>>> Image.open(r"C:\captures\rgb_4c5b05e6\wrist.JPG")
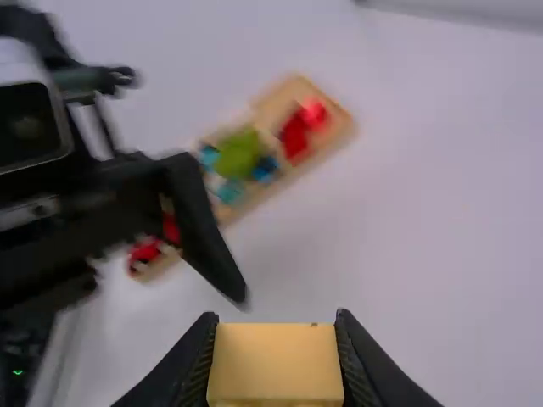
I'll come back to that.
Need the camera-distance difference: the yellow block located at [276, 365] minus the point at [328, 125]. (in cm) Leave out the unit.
-36.2
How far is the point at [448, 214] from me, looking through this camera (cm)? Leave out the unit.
27.1
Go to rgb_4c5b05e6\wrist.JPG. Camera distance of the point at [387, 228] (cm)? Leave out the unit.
29.6
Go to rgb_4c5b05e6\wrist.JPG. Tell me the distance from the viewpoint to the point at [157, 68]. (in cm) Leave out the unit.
68.4
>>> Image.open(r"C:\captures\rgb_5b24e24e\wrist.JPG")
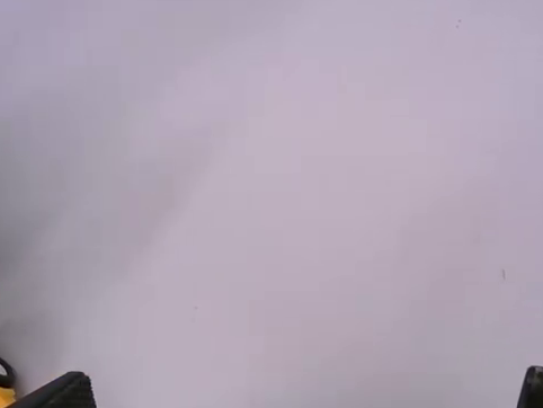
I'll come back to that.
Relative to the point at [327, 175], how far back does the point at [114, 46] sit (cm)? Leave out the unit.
6.5
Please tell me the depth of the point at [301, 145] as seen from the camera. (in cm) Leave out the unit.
26.8
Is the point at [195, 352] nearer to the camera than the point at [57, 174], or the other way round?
point at [195, 352]
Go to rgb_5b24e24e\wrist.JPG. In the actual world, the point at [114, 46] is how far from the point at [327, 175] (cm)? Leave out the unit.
18.1
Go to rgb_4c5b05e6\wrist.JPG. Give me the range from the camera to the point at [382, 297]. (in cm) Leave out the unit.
25.8
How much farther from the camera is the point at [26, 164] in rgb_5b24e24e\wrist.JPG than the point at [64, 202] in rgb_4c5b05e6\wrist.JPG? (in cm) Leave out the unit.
13.5
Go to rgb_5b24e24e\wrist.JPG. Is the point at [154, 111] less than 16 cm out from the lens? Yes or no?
no
